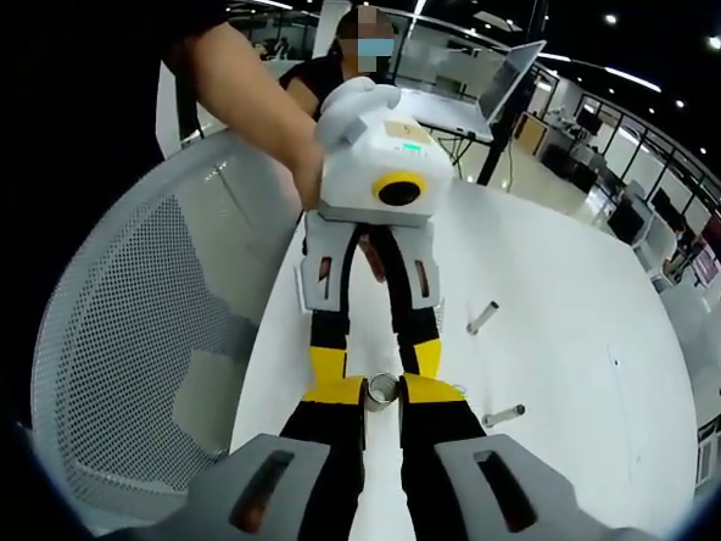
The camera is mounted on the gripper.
(1) Estimate depth: point (553,95). Answer in a sentence.
Solution: Its depth is about 356.4 cm.
(2) Tell me the distance between the camera and point (453,55). Tell me briefly.
Solution: Roughly 369.6 cm from the viewpoint.
(3) Ranking point (469,111) and point (311,438) by distance from the camera, which comes out farther? Answer in a sentence.
Solution: Point (469,111) is farther.
(4) Say which is nearer to the lens: point (339,121) or point (253,236). Answer in a sentence.
Solution: It looks like point (339,121) is nearer.
(5) Would you say point (212,423) sits under 38 cm away from the camera?
Solution: yes
(6) What's the 3D distance point (469,111) to point (311,438)? Tell me briefly.
Solution: Somewhere around 69.7 cm.
